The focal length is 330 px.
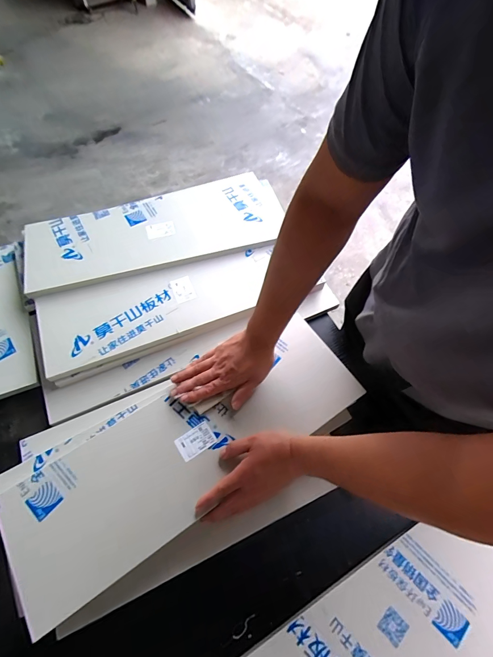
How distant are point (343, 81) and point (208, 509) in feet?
8.843

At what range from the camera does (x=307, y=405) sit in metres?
0.562

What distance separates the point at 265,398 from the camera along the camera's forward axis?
569 millimetres

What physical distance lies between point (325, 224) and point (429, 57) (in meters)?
0.228

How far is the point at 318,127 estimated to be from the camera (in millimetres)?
1983

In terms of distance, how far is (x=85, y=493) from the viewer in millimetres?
487

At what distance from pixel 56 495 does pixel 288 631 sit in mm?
386

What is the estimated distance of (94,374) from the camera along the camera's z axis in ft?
2.061

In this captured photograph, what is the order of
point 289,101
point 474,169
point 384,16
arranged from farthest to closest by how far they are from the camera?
1. point 289,101
2. point 384,16
3. point 474,169

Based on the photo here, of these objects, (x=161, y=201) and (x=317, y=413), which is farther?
(x=161, y=201)

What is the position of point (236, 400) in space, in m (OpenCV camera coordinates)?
(-0.016, 0.119, 0.535)

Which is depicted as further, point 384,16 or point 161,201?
point 161,201

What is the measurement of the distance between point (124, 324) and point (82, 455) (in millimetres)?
242

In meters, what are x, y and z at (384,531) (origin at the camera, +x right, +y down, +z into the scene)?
(0.222, 0.327, 0.524)

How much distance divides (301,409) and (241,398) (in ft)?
0.356

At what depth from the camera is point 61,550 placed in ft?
1.484

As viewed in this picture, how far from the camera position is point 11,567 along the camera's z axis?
438mm

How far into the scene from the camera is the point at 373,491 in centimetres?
35.2

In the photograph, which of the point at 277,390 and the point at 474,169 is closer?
the point at 474,169

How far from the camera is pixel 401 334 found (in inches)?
15.47

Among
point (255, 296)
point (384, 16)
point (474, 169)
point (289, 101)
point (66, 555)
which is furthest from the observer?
point (289, 101)

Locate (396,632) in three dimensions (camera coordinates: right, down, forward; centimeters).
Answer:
(21.2, 43.0, 46.2)

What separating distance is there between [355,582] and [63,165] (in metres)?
2.172
